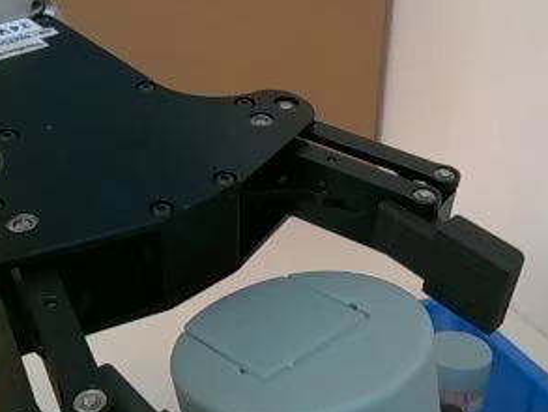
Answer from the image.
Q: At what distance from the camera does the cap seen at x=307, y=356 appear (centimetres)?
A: 12.7 centimetres or so.
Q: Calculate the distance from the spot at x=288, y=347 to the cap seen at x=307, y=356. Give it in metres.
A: Around 0.004 metres, point to point.
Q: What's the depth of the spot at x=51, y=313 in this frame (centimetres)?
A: Close to 12.6 centimetres.
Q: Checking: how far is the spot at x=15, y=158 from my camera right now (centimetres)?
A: 15.5 centimetres from the camera.
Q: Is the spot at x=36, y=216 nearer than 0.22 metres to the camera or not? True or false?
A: True.
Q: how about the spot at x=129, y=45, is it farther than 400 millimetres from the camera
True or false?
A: True.
